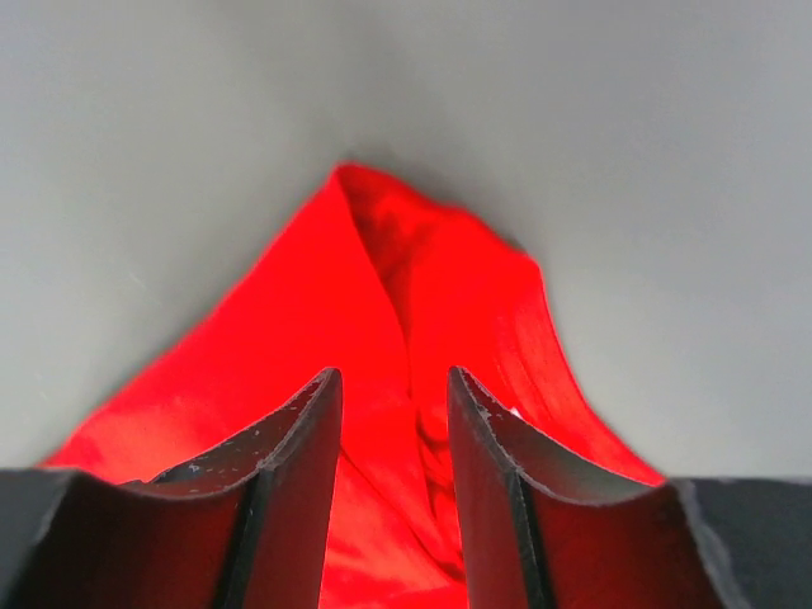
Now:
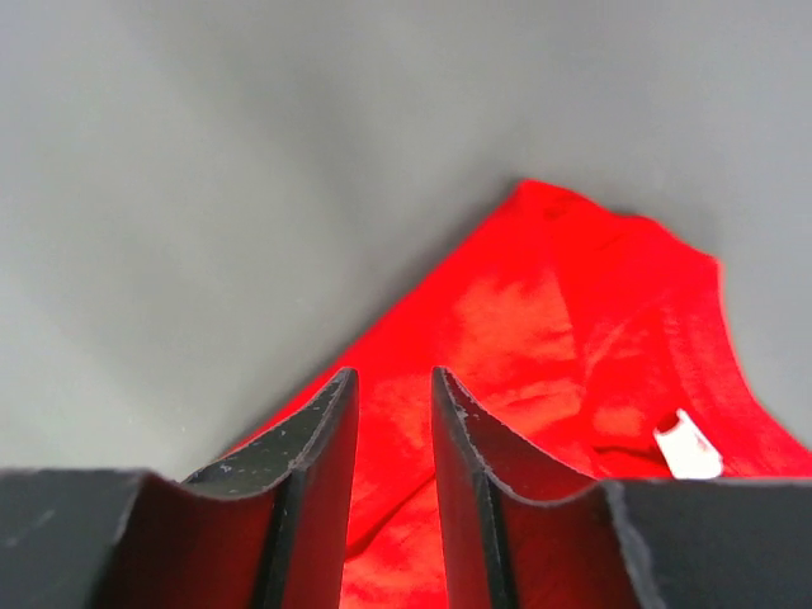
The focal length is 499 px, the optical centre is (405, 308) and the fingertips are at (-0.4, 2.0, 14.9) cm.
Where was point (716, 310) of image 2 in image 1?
[543, 313]
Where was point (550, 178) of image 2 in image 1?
[365, 160]
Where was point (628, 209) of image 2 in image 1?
[444, 196]
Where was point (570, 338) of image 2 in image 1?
[401, 334]
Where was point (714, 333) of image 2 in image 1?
[543, 335]
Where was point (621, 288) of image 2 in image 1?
[442, 285]
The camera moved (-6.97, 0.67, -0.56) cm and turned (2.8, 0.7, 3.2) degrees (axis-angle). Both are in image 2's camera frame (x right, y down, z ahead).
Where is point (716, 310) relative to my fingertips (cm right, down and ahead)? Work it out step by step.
In image 1: (543, 313)
Lens distortion: small
Corrected for the turn = (543, 313) rotated by (-2.8, -0.7, -3.2) degrees = (537, 330)
Parallax in x = 537 - 716 = -179 px
Pixels from centre = 537 - 405 = 132 px
Depth = (focal length * move right - pixels from centre * move ahead) / parallax = (499 * (-6.97) - 132 * (-0.56)) / (-179) = (-3478.03 - (-73.92)) / (-179) = -3404.11 / (-179) = 19.0 cm
Right of the camera = (x - centre x) * depth / focal length = (716 - 405) * 19.0 / 499 = 11.8 cm
Down from the camera = (y - centre y) * depth / focal length = (310 - 308) * 19.0 / 499 = 0.1 cm
Offset = (right, down, depth) - fingertips = (11.8, 0.1, 19.0) - (-0.4, 2.0, 14.9) = (12.2, -1.9, 4.1) cm
Between the fingers? no
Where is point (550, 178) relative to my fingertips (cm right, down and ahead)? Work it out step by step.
In image 1: (365, 160)
Lens distortion: small
Corrected for the turn = (365, 160) rotated by (-2.8, -0.7, -3.2) degrees = (352, 189)
Parallax in x = 352 - 550 = -198 px
Pixels from centre = 352 - 405 = -53 px
Depth = (focal length * move right - pixels from centre * move ahead) / parallax = (499 * (-6.97) - (-53) * (-0.56)) / (-198) = (-3478.03 - 29.68) / (-198) = -3507.71 / (-198) = 17.7 cm
Right of the camera = (x - centre x) * depth / focal length = (550 - 405) * 17.7 / 499 = 5.1 cm
Down from the camera = (y - centre y) * depth / focal length = (178 - 308) * 17.7 / 499 = -4.6 cm
Offset = (right, down, depth) - fingertips = (5.1, -4.6, 17.7) - (-0.4, 2.0, 14.9) = (5.5, -6.6, 2.8) cm
Between the fingers? no
